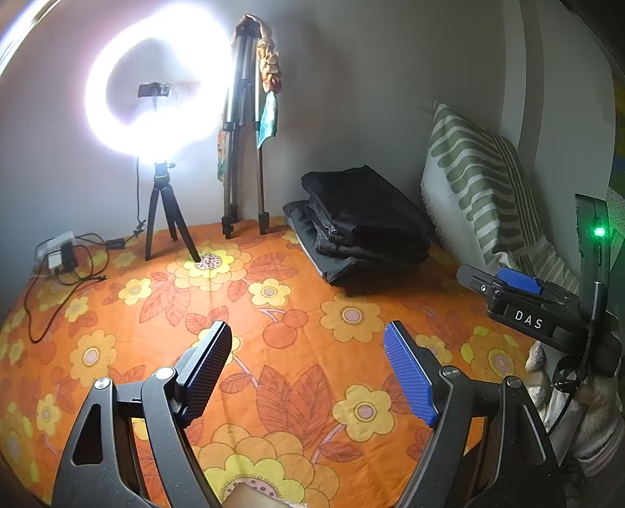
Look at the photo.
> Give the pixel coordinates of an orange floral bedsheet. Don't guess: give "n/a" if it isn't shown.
(296, 335)
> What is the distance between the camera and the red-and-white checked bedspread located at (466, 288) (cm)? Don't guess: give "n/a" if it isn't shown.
n/a
